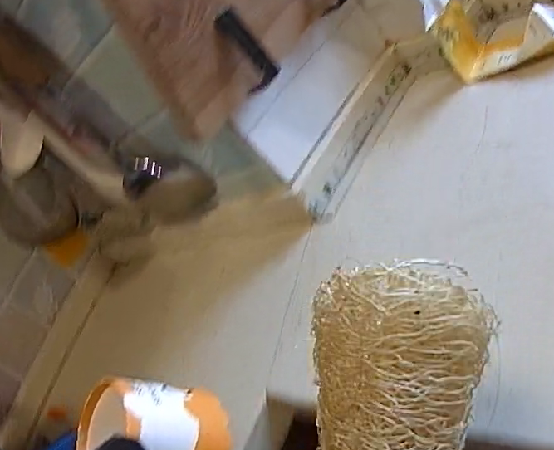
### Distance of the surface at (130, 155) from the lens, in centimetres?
55cm

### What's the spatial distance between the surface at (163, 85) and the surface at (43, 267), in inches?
22in

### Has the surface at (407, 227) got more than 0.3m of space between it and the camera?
Yes

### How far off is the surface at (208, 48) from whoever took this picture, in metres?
0.40m

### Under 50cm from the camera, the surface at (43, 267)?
No

